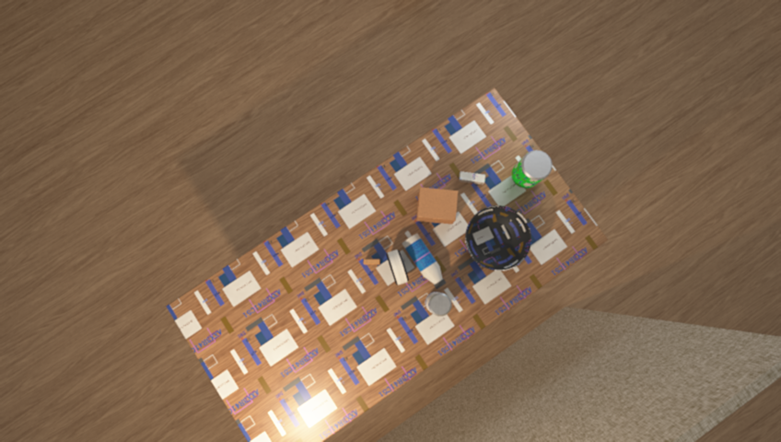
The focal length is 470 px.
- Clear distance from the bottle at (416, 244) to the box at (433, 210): 3.5 centimetres
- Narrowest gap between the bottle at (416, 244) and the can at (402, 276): 1.7 centimetres
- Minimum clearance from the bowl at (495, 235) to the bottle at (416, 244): 8.1 centimetres
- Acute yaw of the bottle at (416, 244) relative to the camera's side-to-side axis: 57°
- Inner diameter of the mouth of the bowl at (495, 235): 15.9 centimetres
